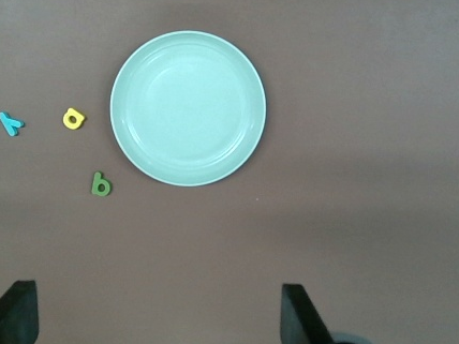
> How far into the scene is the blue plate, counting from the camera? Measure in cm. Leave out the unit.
54.6
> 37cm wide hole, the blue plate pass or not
Yes
